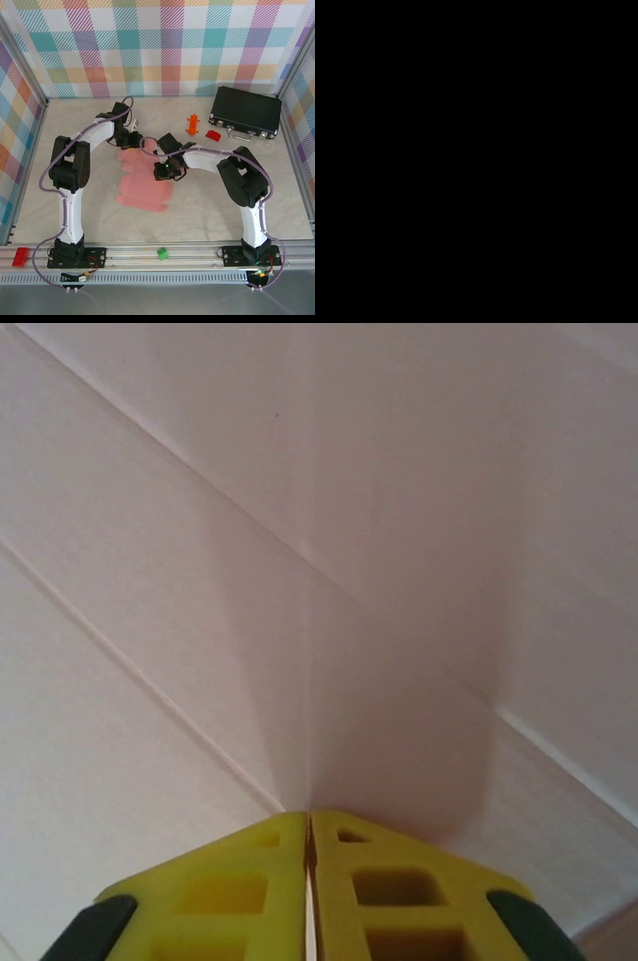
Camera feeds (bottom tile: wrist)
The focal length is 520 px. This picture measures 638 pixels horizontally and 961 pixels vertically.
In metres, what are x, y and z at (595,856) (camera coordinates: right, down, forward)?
(0.041, 0.032, 0.078)

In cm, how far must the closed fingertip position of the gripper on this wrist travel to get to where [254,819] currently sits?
1.4

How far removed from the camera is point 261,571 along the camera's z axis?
0.294ft

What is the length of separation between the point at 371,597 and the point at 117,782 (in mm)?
73

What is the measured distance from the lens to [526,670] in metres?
0.076

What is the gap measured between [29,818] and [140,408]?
0.340 feet

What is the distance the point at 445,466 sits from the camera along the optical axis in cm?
7.4

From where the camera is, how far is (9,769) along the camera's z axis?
12.9cm

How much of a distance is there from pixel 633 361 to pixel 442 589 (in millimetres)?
35

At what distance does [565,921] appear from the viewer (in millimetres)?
82

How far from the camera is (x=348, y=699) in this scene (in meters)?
0.088

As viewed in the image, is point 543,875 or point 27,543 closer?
point 543,875

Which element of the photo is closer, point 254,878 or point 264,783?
point 254,878

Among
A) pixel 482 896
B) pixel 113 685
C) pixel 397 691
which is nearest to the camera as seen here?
pixel 482 896

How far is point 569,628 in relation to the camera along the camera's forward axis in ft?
0.237

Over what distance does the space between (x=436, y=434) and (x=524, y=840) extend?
0.062 m

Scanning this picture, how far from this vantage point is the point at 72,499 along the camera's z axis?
0.104m

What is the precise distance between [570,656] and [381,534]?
32 millimetres

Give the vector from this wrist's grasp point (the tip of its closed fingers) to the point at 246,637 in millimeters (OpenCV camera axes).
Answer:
(-11, -36, 1)

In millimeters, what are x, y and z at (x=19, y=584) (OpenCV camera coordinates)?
(-68, -13, 115)

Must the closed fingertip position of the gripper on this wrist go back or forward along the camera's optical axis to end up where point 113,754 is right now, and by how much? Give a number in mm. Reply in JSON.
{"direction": "forward", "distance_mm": 21}

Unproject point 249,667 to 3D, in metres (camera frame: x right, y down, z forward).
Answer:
(-0.013, 0.005, 0.095)

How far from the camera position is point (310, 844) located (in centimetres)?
7.8

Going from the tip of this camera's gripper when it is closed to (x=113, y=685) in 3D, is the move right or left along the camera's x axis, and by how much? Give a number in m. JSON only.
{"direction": "left", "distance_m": 0.042}

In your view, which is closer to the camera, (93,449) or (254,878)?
(254,878)

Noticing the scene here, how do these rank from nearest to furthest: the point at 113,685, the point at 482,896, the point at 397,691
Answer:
1. the point at 482,896
2. the point at 397,691
3. the point at 113,685

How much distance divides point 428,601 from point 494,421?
0.026 metres
